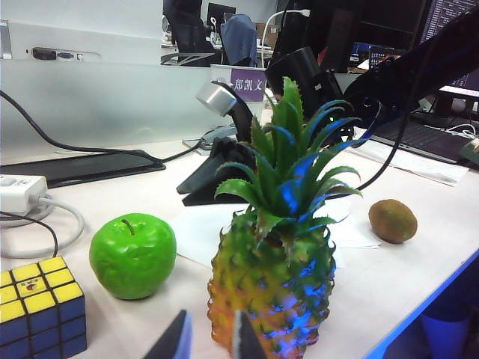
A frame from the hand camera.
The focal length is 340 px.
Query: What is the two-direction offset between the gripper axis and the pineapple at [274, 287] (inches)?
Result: 1.1 right / 4.0 down
